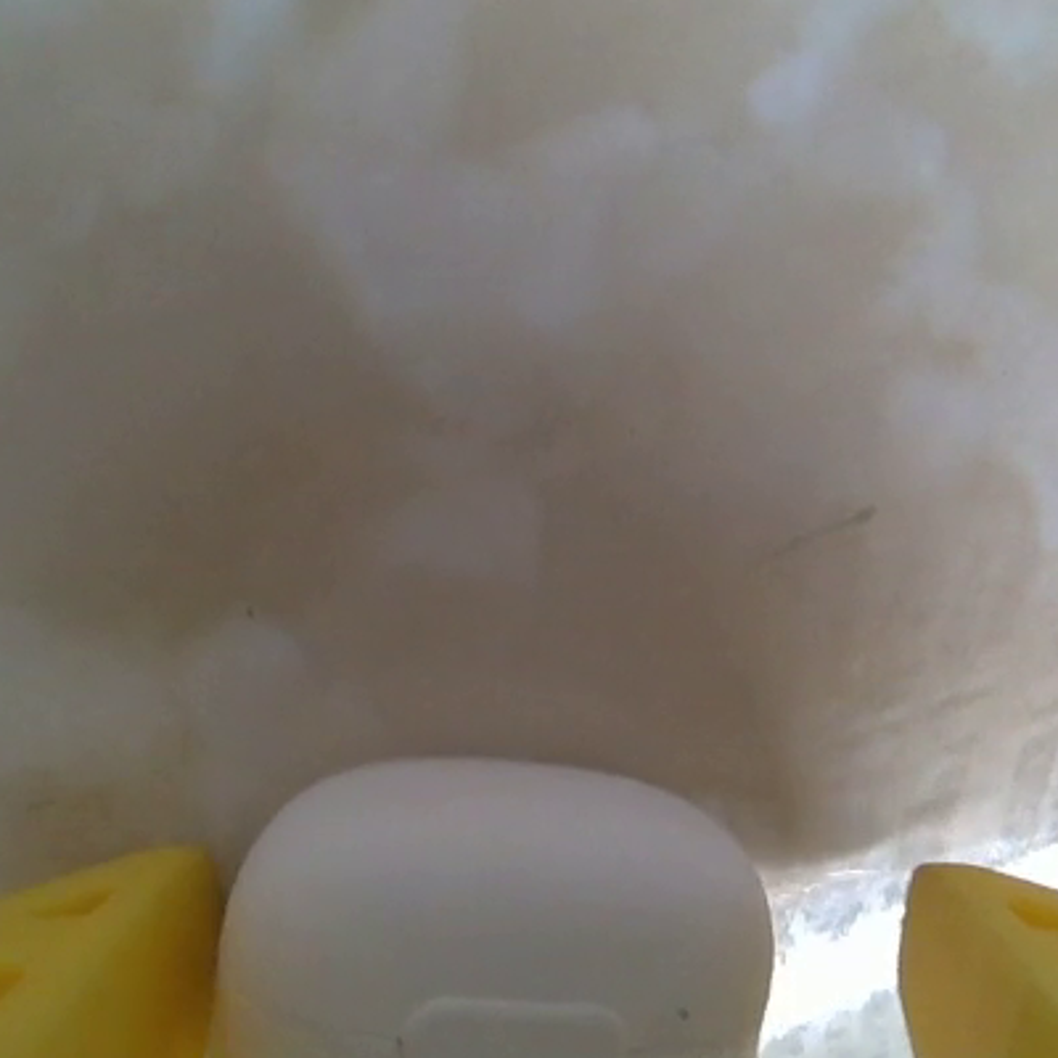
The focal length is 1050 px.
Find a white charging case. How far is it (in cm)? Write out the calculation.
Pixel: (490, 935)
Opposite edges: (220, 958), (773, 958)
Size in the image = 773 − 220 = 553 px
Real size ≈ 4.2 cm
Distance = focal length × real size ÷ size in the image = 1050 × 4.2 ÷ 553 = 8.0 cm
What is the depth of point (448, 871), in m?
0.074
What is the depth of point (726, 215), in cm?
8.8
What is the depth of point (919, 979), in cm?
8.8
